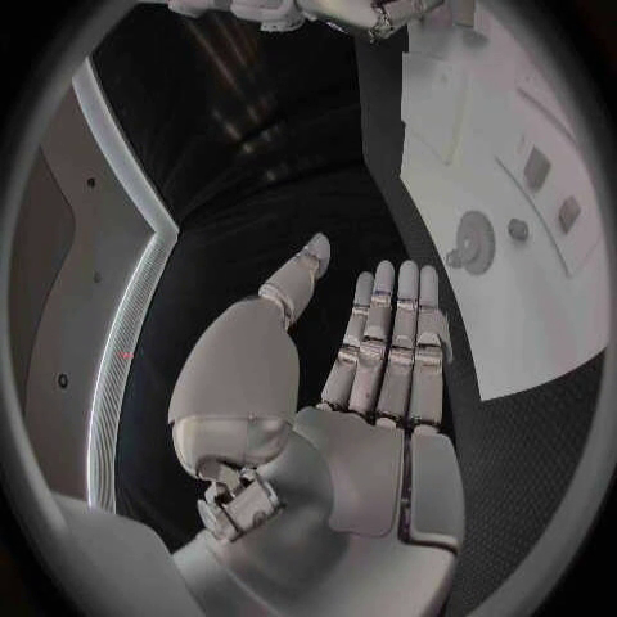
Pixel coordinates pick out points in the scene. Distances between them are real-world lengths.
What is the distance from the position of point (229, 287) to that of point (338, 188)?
0.89 meters

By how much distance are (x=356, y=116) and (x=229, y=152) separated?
935mm

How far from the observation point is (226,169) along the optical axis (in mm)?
1140

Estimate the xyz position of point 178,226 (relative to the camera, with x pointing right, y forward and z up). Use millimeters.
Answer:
(-1468, 1531, 724)

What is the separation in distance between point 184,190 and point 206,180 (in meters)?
0.28

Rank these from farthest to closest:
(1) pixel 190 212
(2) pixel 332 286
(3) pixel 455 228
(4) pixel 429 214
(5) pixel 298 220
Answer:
(1) pixel 190 212
(5) pixel 298 220
(2) pixel 332 286
(4) pixel 429 214
(3) pixel 455 228

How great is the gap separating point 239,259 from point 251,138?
0.72m

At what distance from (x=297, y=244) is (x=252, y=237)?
0.36 m

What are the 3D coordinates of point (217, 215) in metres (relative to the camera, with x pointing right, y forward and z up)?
(-0.837, 1.366, 0.673)

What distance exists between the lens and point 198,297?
1.04 meters

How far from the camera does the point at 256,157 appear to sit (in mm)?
1097

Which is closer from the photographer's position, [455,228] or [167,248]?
[455,228]

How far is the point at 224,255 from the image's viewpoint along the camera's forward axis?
111.8 centimetres

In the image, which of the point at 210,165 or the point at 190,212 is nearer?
the point at 210,165

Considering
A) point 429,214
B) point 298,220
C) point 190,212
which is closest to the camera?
point 429,214

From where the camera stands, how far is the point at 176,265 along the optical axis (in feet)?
4.21

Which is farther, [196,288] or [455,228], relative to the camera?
[196,288]

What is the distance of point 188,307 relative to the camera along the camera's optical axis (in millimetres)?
1033

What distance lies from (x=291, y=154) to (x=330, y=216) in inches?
21.04

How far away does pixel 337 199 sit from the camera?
3.440ft

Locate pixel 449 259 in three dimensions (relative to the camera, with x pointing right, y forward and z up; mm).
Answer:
(185, 188, 53)

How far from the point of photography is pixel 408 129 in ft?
0.77

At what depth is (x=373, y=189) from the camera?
1.02 meters
